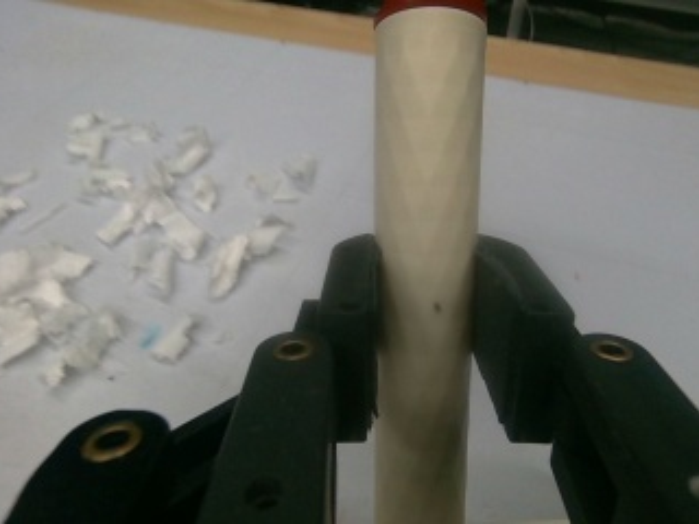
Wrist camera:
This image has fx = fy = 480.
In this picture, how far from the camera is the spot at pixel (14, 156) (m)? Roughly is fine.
0.33 meters

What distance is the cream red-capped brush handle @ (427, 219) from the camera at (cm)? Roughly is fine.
9 centimeters

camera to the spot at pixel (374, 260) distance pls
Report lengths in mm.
95 millimeters

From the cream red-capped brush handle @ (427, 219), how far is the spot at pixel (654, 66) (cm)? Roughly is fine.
39 centimeters

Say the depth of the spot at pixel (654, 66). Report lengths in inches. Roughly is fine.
14 inches

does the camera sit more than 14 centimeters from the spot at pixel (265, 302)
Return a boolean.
True

